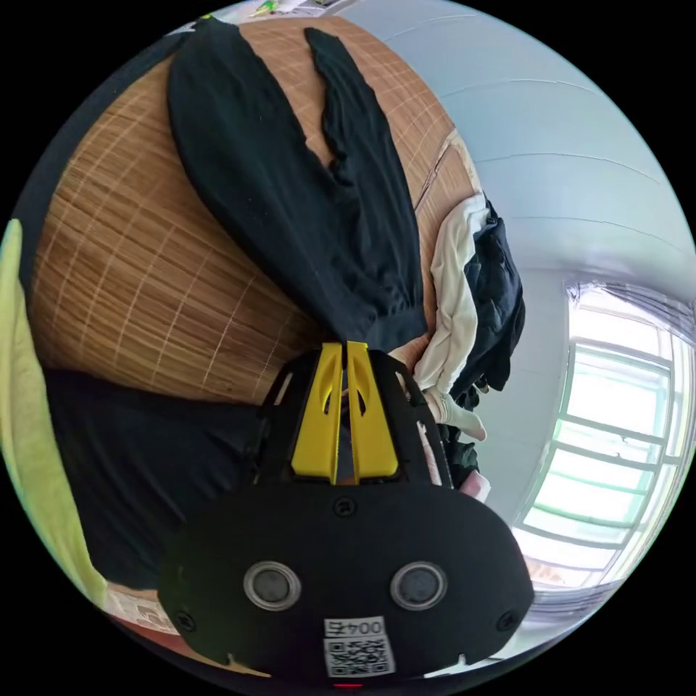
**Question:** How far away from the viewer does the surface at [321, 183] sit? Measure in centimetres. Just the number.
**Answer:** 29.3

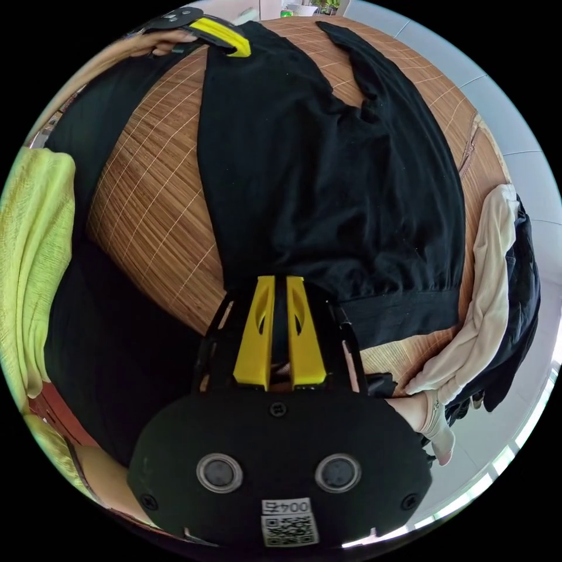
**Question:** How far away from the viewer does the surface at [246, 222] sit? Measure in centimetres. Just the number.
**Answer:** 21.6

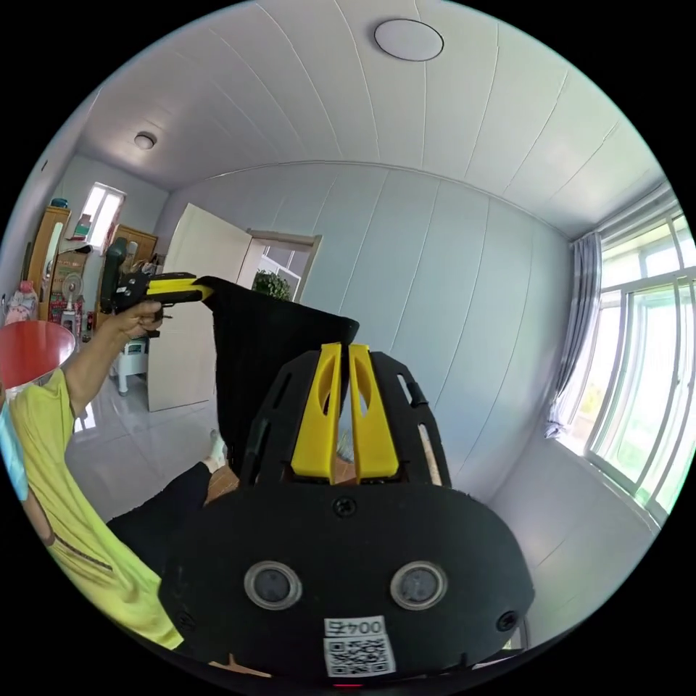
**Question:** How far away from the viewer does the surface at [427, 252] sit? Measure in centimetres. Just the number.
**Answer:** 216.5

